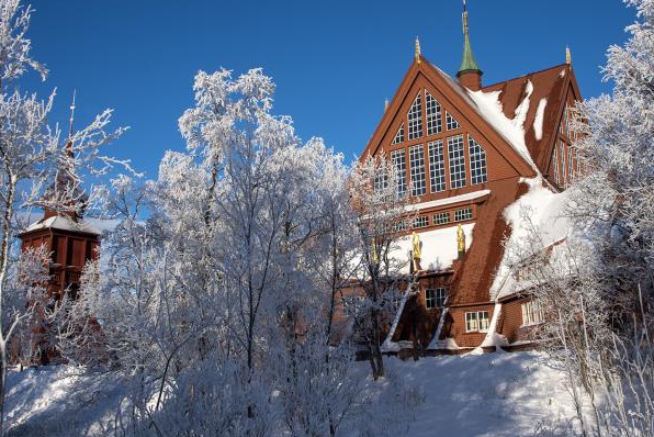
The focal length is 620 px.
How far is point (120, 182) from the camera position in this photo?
63.0ft

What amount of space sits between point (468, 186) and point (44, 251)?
23.0m

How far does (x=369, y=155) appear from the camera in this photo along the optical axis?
31132mm

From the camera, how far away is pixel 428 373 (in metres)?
23.2

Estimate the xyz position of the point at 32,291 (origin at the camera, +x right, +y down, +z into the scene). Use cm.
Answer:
(-1183, 292, 2541)

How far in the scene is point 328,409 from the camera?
9680 mm

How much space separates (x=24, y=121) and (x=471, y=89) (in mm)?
34002

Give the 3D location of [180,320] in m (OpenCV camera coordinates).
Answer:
(-4.28, 2.96, 18.38)

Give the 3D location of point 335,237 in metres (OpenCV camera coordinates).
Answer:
(0.29, 0.65, 21.20)

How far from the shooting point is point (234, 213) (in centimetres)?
1491

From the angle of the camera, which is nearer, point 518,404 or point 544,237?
point 518,404

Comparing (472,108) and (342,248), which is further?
(472,108)

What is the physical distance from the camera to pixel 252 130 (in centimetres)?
1420

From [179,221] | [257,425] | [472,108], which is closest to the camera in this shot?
[257,425]

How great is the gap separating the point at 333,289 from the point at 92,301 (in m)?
13.0

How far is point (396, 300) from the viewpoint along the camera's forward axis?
90.0ft

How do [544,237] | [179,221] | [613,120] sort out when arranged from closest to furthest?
1. [613,120]
2. [179,221]
3. [544,237]

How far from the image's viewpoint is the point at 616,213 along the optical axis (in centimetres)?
1610

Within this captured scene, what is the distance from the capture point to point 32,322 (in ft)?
110

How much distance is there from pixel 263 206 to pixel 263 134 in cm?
372

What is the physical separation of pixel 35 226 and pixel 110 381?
29.7 m

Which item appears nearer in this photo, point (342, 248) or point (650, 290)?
point (650, 290)

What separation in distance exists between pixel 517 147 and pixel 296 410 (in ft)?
85.5
